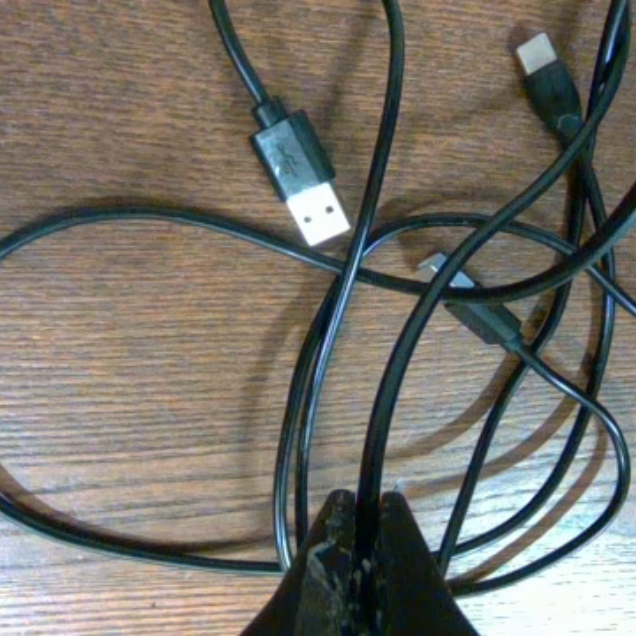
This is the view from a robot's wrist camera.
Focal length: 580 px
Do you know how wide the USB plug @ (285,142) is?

About 14mm.

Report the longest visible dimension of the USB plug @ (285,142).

About 35mm.

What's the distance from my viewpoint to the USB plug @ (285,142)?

About 135mm.

